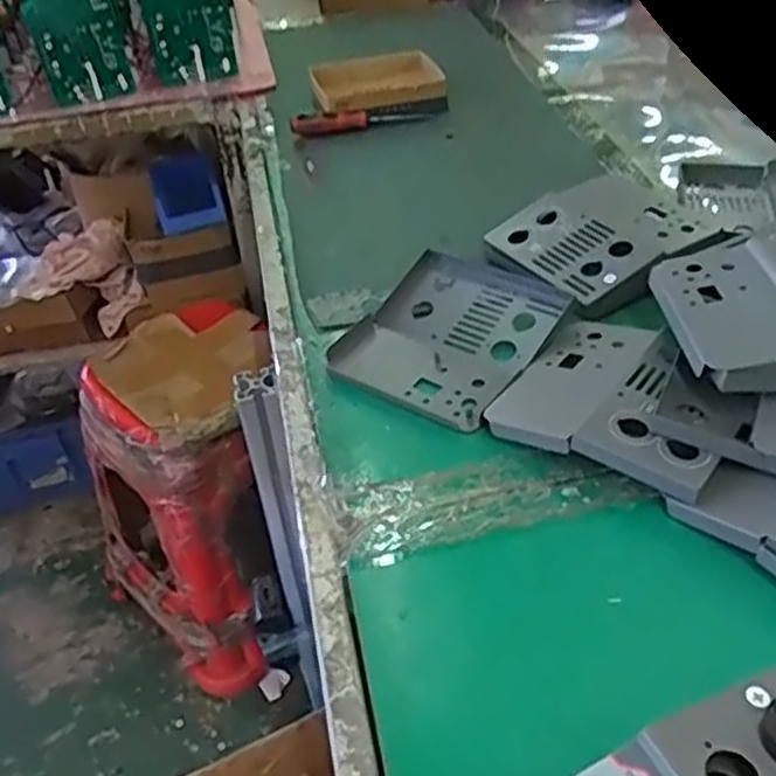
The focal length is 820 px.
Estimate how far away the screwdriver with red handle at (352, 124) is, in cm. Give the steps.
Edges: (290, 123), (432, 116)
True span ≈ 19.1 cm
Span in pixels = √((432 − 290)² + (123 − 116)²) = 142 px
Distance from the camera = focal length × true span ÷ span in pixels = 820 × 19.1 ÷ 142 = 110.3 cm
